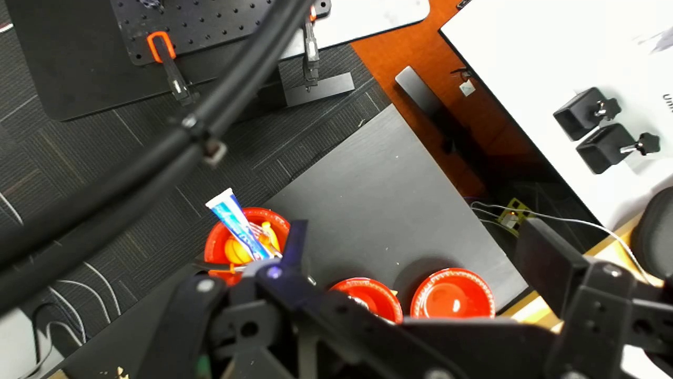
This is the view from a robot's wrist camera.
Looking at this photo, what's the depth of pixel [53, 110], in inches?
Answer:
29.2 inches
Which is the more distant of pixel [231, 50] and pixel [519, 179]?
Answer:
pixel [519, 179]
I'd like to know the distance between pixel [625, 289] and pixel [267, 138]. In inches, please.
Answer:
57.0 inches
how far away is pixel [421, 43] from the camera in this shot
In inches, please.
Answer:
60.6 inches
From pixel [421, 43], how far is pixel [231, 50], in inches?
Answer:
38.9 inches
